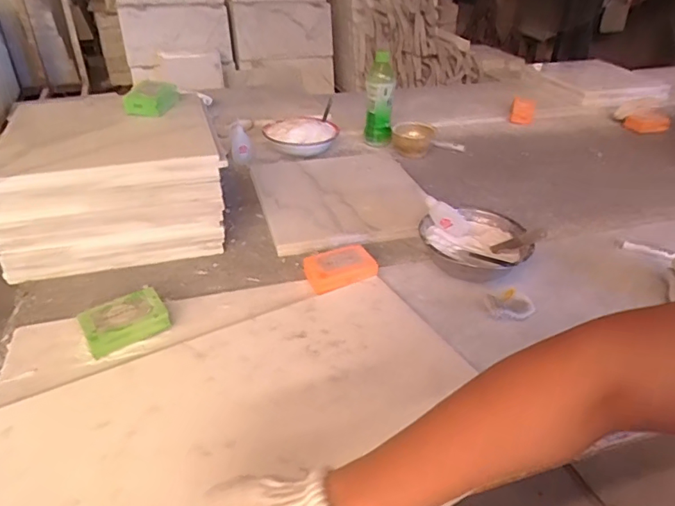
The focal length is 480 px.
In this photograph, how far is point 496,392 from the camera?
0.344 meters

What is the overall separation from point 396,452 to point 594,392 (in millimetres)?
140

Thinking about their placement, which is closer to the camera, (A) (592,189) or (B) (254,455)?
(B) (254,455)

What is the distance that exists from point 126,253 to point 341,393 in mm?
399

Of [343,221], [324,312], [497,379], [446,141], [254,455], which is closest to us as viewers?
[497,379]

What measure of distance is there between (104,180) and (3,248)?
0.168m

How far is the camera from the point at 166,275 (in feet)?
2.290

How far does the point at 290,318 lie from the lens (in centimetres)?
61.1

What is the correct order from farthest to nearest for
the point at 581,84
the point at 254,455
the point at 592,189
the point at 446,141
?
the point at 581,84 → the point at 446,141 → the point at 592,189 → the point at 254,455

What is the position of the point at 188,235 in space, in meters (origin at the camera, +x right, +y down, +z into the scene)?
(-0.224, -0.026, 0.723)

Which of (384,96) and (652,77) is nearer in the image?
(384,96)

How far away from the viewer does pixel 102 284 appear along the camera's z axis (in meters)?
0.680

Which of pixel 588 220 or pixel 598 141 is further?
pixel 598 141

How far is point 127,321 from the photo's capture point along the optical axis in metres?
0.573

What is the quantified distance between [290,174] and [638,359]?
2.425ft

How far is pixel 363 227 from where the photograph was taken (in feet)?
2.599

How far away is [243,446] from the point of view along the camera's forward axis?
46.7 cm

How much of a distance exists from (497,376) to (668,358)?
0.356 feet

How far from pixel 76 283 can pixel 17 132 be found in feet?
0.808

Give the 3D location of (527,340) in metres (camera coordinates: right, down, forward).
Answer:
(0.240, 0.110, 0.609)

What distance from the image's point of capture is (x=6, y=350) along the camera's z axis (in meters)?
0.582

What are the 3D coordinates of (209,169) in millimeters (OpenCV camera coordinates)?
(-182, -119, 689)

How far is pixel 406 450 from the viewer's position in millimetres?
351
